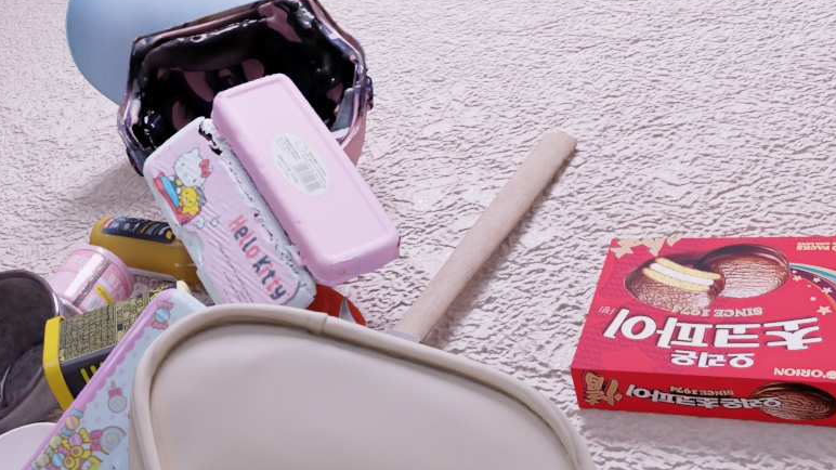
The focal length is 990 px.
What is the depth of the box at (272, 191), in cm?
77.9
